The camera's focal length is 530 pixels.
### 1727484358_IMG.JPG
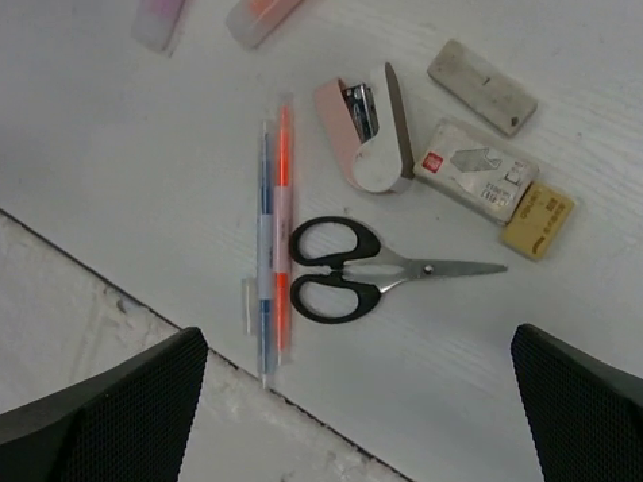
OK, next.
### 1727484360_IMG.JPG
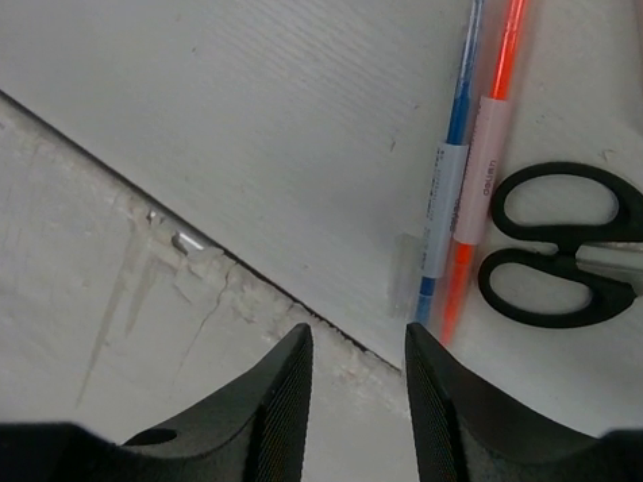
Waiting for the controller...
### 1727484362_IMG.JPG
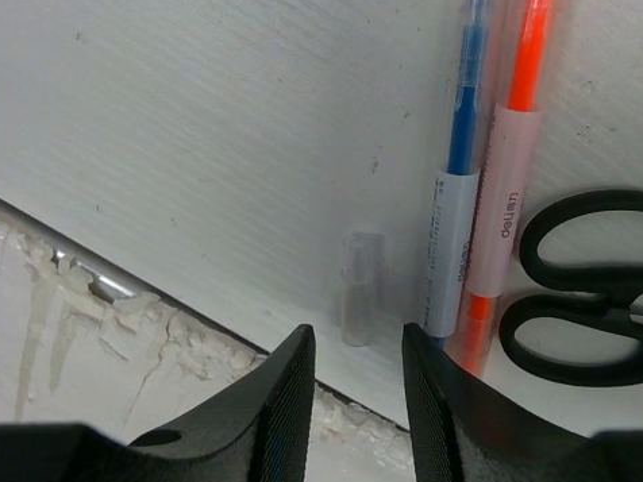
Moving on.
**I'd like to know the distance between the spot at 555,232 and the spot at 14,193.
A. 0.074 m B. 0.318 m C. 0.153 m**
C

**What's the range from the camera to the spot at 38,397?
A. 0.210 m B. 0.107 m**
A

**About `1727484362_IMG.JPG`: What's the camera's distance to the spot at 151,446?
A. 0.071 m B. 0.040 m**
A

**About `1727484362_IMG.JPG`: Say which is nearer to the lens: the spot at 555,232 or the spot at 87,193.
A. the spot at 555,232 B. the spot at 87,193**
A

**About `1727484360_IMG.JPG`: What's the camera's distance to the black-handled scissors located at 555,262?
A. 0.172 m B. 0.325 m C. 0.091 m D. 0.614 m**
A

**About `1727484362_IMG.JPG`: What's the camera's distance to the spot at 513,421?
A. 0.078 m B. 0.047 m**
A

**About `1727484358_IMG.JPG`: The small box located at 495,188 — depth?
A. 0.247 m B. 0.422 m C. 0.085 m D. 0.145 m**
A

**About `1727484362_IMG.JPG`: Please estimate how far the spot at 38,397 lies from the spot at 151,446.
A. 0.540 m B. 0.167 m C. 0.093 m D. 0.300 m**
B

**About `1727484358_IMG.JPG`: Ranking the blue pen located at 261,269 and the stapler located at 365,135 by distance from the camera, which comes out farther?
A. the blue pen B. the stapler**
A

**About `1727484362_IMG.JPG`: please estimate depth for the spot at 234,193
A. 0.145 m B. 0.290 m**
A

